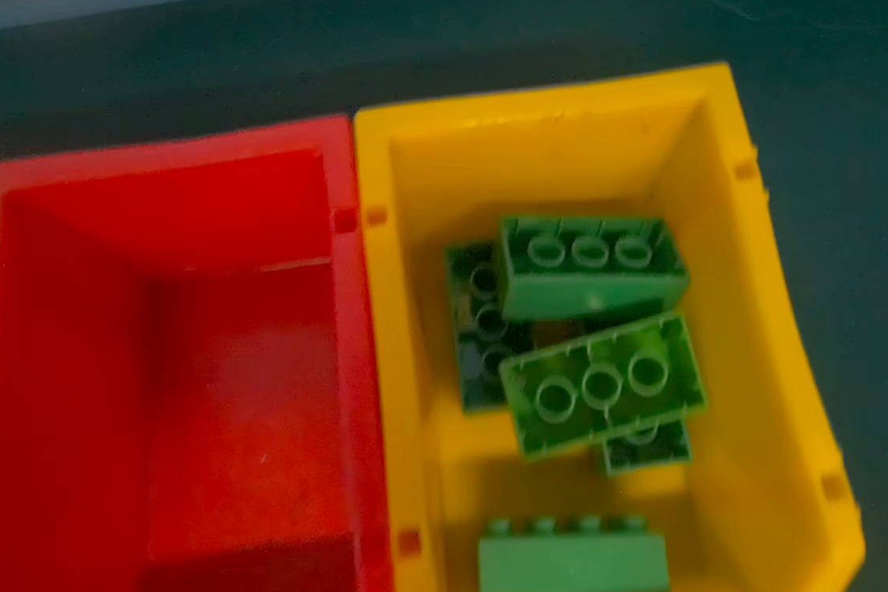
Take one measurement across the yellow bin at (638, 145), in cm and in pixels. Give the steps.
Real size ≈ 12.2 cm
Opposite edges: (383, 420), (805, 357)
Apparent size = √((805 - 383)² + (420 - 357)²) = 427 px
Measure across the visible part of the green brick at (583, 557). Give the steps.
Real size ≈ 6.3 cm
Opposite edges: (479, 564), (666, 552)
Apparent size = √((666 - 479)² + (564 - 552)²) = 187 px
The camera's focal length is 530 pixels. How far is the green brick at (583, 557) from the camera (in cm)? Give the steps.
Depth = focal length × real size / apparent size = 530 × 6.3 / 187 = 17.9 cm
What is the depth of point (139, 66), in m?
0.266
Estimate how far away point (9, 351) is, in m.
0.163
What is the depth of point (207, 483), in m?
0.218
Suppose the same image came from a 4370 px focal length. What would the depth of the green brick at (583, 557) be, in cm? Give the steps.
Depth = focal length × real size / apparent size = 4370 × 6.3 / 187 = 147.2 cm
